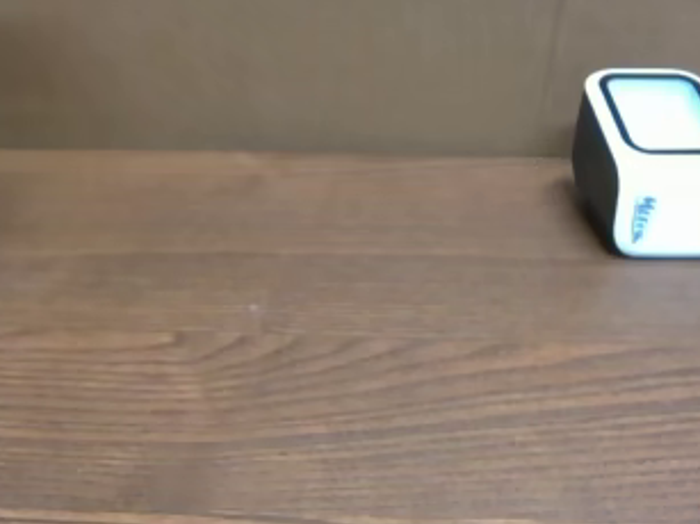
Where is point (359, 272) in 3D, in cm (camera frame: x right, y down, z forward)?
(0.5, 0.6, 46.0)

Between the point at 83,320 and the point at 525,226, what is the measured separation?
29.7 cm

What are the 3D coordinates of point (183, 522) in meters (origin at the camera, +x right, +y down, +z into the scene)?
(-0.067, 0.104, 0.293)

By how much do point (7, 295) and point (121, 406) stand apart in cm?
13.1

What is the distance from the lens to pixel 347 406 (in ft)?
1.168

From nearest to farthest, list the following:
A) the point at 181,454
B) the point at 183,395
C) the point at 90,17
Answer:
1. the point at 181,454
2. the point at 183,395
3. the point at 90,17

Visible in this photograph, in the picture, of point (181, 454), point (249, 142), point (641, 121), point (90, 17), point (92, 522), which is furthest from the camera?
point (249, 142)

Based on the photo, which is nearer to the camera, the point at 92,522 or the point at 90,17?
the point at 92,522

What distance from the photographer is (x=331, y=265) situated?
0.467 metres

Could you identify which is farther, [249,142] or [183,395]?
[249,142]

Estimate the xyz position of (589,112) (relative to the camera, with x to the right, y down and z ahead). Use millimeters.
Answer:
(160, -101, 509)

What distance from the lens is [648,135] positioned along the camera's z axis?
19.06 inches

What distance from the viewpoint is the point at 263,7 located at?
1.868 ft

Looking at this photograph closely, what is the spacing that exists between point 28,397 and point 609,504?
0.268 meters

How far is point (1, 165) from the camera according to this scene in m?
0.581

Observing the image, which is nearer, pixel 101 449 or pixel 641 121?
pixel 101 449

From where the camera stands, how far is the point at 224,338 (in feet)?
1.304

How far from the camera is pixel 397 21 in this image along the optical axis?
22.65 inches

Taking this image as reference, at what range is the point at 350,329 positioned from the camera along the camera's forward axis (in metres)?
0.410

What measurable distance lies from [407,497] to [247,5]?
1.333 feet

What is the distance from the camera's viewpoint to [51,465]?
315mm

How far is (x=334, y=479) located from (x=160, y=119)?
39.6cm

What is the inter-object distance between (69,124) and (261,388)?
0.366 m
